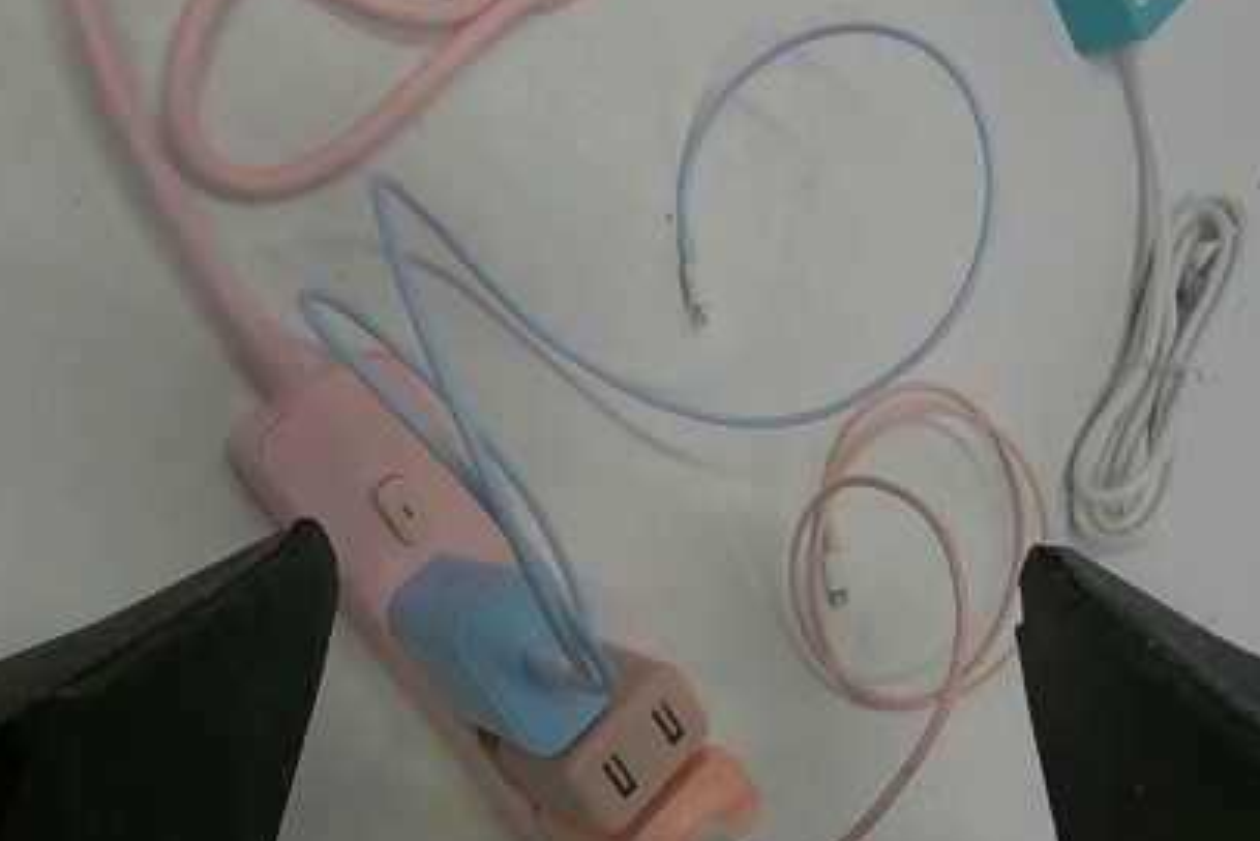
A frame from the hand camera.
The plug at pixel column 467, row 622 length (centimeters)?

The longest side of the plug at pixel column 467, row 622 is approximately 5.6 cm.

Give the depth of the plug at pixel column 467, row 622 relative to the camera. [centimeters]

The depth of the plug at pixel column 467, row 622 is 27.8 cm.

